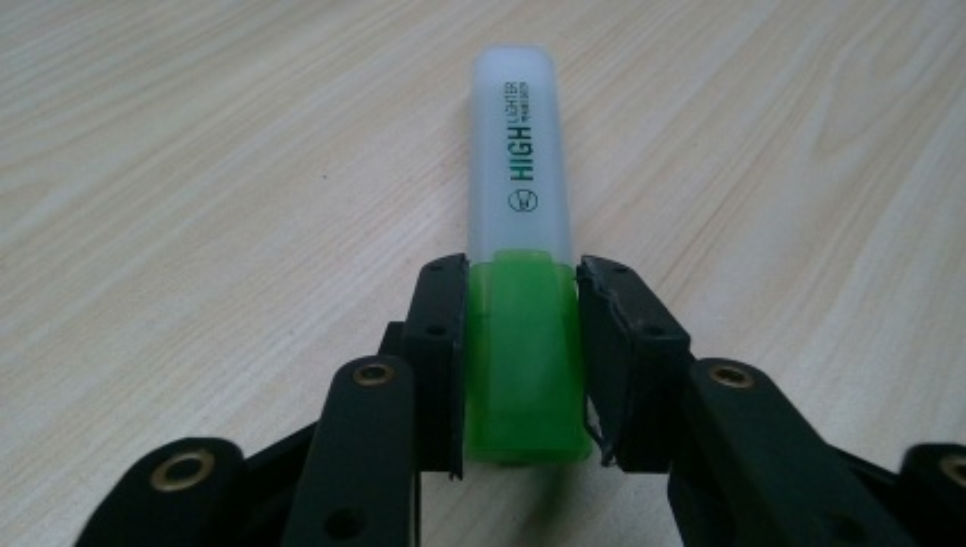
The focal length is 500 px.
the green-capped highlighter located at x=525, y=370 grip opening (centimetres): 2.0
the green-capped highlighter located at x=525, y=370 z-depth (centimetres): 8.7
